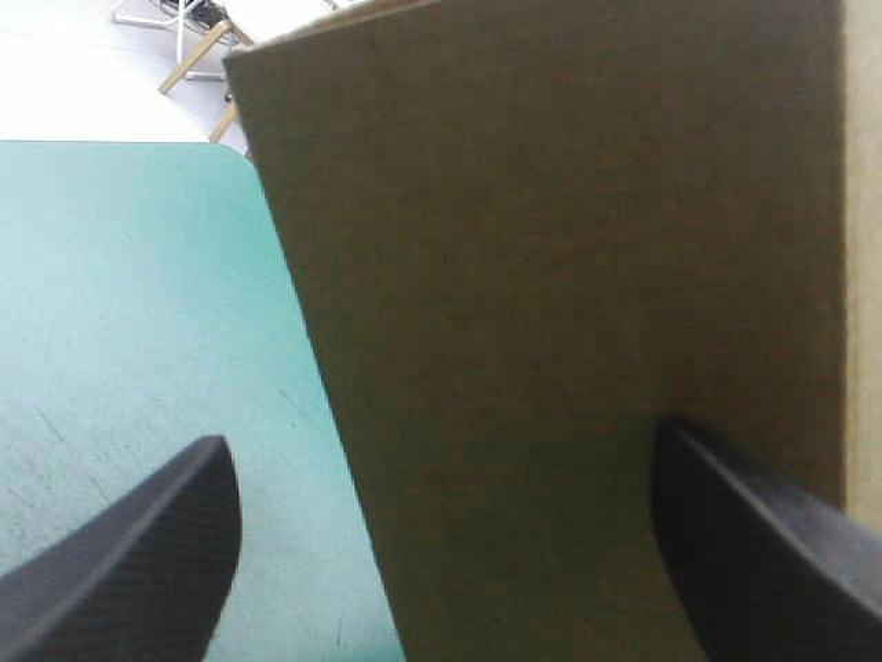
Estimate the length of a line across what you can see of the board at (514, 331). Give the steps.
Actual span ≈ 9.1 cm
Opposite edges: (308, 333), (843, 328)
Span in pixels = √((843 − 308)² + (333 − 328)²) = 535 px
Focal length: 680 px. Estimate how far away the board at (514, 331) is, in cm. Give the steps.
Distance from the camera = focal length × actual span / span in pixels = 680 × 9.1 / 535 = 11.6 cm
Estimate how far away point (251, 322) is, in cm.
68.9
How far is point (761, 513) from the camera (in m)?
0.085
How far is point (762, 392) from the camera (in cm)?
11.1
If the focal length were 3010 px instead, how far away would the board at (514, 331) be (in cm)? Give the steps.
Distance from the camera = focal length × actual span / span in pixels = 3010 × 9.1 / 535 = 51.2 cm
